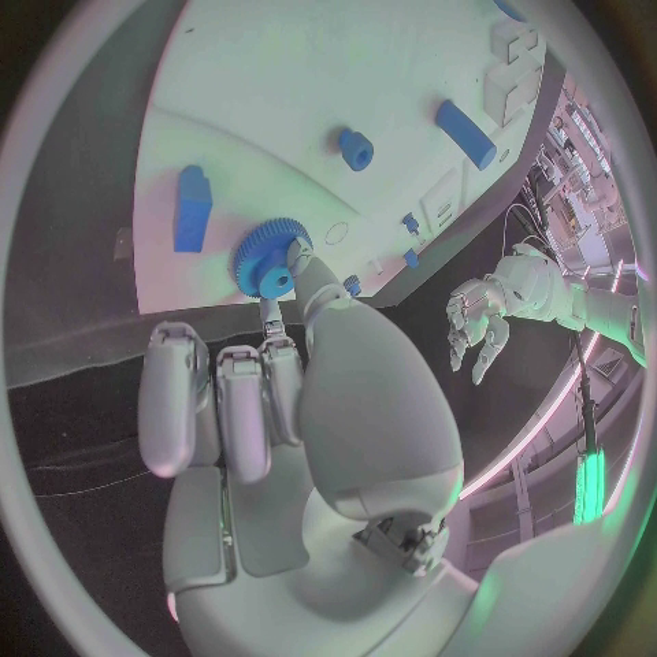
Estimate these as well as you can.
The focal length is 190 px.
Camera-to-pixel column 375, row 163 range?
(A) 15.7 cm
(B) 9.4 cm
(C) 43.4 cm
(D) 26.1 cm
(B)
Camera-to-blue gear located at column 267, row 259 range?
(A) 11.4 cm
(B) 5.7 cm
(A)
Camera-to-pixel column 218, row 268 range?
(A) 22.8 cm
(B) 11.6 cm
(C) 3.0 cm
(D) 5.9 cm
(B)
